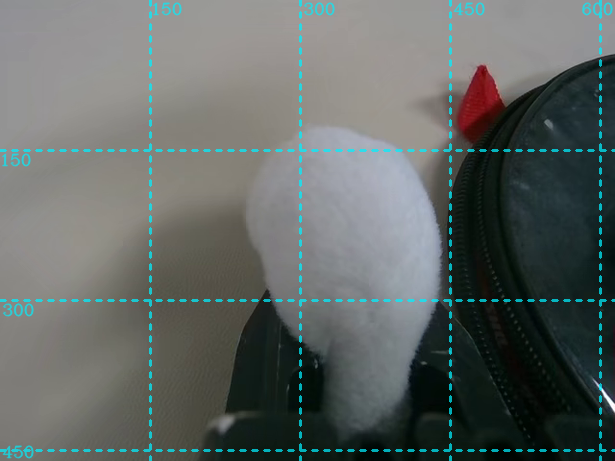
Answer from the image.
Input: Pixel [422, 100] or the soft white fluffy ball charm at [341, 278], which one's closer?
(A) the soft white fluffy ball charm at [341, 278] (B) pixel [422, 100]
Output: (A)
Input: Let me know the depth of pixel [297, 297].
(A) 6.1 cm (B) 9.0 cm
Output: (A)
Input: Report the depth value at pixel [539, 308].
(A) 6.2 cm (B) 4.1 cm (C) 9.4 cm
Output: (C)
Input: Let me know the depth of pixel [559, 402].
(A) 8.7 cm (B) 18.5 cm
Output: (A)
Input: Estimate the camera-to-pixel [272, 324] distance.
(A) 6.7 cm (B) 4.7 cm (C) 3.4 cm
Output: (A)
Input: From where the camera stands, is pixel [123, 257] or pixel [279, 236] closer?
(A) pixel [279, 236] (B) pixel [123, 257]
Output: (A)
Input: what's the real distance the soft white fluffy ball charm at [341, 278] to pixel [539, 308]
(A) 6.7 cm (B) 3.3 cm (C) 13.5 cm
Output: (A)
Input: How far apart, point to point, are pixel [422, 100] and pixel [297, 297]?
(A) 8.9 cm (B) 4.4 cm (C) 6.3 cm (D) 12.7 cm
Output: (D)
